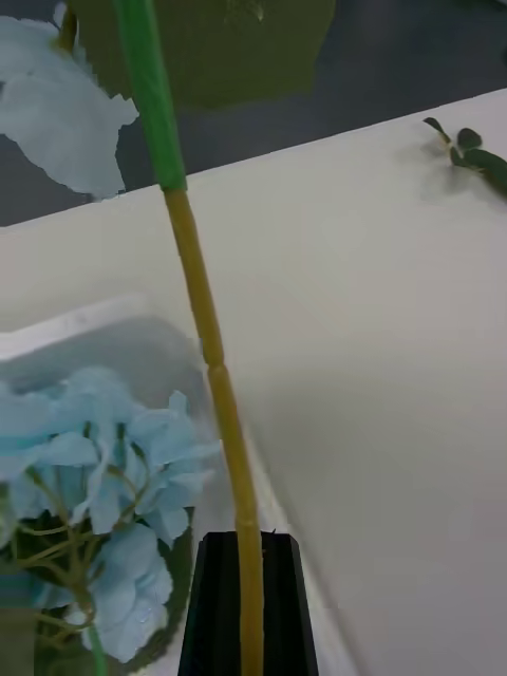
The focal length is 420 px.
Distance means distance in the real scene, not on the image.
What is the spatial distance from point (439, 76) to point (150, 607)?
215.6 cm

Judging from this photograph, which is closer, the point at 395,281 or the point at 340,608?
the point at 340,608

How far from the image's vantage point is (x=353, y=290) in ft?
1.23

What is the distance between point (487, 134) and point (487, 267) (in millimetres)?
195

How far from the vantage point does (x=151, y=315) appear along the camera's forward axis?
0.34 metres

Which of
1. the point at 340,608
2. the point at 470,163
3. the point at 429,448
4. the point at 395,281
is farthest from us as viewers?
the point at 470,163

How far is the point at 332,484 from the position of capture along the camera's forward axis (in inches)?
12.13

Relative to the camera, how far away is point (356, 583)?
0.931 feet

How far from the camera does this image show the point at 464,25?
6.221 feet

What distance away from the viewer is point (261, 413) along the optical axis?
322 millimetres

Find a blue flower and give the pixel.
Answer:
[195,285]

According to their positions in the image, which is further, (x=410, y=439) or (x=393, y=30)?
(x=393, y=30)

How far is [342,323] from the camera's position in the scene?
0.36 meters

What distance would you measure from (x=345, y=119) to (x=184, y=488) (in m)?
1.68

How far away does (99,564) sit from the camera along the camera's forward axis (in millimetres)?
217

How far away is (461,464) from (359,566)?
4.51 inches

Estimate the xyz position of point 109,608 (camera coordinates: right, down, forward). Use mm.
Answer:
(-71, 136, 206)

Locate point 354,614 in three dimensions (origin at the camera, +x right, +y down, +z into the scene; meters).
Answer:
(0.070, 0.186, 0.276)
